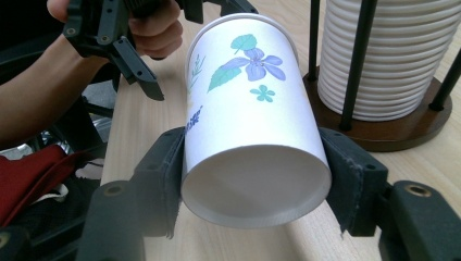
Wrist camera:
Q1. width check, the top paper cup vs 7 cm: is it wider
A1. no

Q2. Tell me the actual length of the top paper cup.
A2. 8.5 cm

